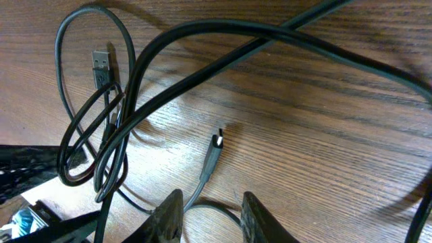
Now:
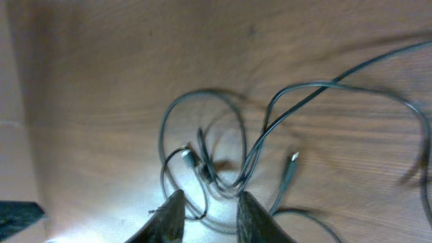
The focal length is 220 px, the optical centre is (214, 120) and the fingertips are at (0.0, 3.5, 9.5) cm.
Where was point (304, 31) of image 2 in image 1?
out of view
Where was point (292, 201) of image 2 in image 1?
[217, 193]
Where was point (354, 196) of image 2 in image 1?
[298, 207]
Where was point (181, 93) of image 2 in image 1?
[77, 3]
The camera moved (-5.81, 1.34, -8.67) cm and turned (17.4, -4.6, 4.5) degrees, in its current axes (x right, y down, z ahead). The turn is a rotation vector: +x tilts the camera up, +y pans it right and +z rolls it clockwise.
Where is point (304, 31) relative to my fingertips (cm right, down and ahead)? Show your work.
Match in image 1: out of view, so can't triangulate
Depth ≈ 19.0 cm
Right of the camera ≈ 7.9 cm
Down from the camera ≈ -7.8 cm
Offset = (right, down, depth) - fingertips = (7.9, -7.8, 19.0) - (0.0, 3.5, 9.5) = (7.9, -11.3, 9.5) cm
If I closed now, would that point be between the fingertips? no
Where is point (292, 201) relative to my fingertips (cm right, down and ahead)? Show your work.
Match in image 1: (217, 193)
Lens distortion: small
With the camera's turn undone = (217, 193) rotated by (-17.4, 4.6, -4.5) degrees = (247, 278)
Disparity in y = 278 - 201 = 77 px
Pixels from centre = 278 - 120 = 158 px
Depth = (focal length * move down - pixels from centre * move ahead) / disparity = (220 * 1.34 - 158 * (-8.67)) / 77 = (294.8 - (-1369.86)) / 77 = 1664.66 / 77 = 21.6 cm
Right of the camera = (x - centre x) * depth / focal length = (292 - 214) * 21.6 / 220 = 7.7 cm
Down from the camera = (y - centre y) * depth / focal length = (201 - 120) * 21.6 / 220 = 8.0 cm
Offset = (right, down, depth) - fingertips = (7.7, 8.0, 21.6) - (0.0, 3.5, 9.5) = (7.7, 4.5, 12.1) cm
If I closed now, would that point be between the fingertips? no
